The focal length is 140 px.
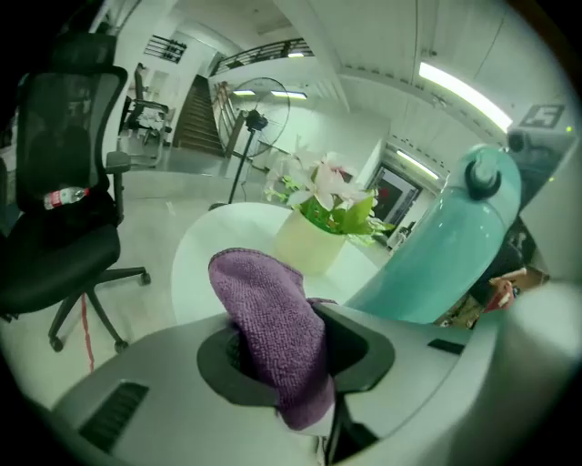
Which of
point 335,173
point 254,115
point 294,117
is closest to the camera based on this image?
point 335,173

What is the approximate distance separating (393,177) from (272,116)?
15.654 feet

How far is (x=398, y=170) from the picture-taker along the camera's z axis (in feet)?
13.08

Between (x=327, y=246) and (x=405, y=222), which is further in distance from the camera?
(x=405, y=222)

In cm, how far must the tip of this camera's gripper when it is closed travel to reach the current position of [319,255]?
10.9

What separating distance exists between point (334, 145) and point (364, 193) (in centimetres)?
354.6

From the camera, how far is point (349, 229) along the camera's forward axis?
0.665 feet

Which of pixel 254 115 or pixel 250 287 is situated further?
pixel 254 115

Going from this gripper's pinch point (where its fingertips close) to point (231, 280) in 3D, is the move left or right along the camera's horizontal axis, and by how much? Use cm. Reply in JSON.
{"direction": "left", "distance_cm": 4.5}

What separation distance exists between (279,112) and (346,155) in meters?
2.39

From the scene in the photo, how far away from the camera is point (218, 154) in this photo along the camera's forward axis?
2963 millimetres

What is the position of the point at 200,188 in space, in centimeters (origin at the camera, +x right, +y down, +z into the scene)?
(-116.8, -58.6, 148.6)

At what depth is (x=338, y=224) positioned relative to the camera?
206 millimetres

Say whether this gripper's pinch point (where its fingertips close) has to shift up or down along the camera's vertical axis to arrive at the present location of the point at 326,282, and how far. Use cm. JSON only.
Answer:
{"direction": "down", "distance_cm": 2.8}

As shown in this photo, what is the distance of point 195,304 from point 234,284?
0.270ft

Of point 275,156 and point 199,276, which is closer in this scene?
point 199,276

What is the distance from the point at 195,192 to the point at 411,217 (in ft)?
19.77

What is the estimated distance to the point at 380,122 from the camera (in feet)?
7.57

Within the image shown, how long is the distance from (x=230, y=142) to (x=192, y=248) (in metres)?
4.12

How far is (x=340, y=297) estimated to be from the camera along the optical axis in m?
0.21

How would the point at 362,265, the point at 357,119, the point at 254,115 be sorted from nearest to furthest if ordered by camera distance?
1. the point at 362,265
2. the point at 254,115
3. the point at 357,119

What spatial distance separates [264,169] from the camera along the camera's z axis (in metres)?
3.74

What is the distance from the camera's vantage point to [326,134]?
9.535 feet

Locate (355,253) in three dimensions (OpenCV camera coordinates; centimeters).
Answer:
(18.1, 5.3, 38.4)

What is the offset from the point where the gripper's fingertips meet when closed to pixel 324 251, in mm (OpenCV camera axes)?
(39, -28, 100)

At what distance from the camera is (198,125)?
2.50 m

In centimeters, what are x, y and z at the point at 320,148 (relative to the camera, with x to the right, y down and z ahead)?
(66.4, -215.5, 305.4)
